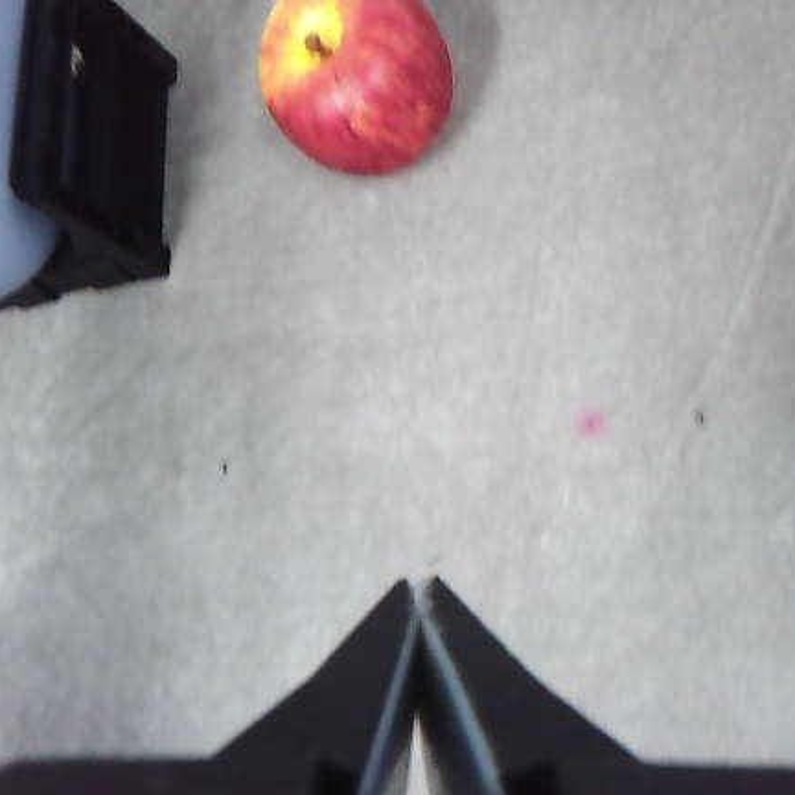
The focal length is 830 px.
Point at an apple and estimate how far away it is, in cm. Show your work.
Position in the image: (357, 72)
Endpoints: (262, 87), (451, 87)
Apparent span = 451 - 262 = 189 px
Real span ≈ 7.3 cm
Depth = focal length * real span / apparent span = 830 * 7.3 / 189 = 32.1 cm
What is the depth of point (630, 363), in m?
0.303
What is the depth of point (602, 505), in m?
0.296
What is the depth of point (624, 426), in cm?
29.9
